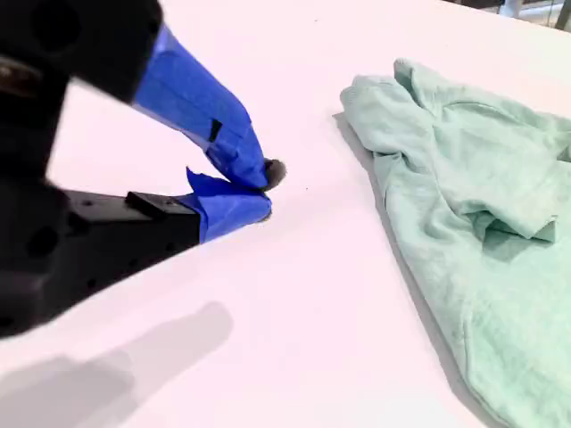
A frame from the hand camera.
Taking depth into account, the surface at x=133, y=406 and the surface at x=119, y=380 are one centimetre apart.
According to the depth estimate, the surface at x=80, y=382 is thirteen centimetres from the camera.
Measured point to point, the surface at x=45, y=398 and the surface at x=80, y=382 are one centimetre apart.
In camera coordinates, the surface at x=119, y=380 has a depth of thirteen centimetres.
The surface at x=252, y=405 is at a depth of twelve centimetres.
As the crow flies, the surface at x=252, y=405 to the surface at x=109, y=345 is six centimetres.
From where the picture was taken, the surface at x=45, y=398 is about twelve centimetres away.
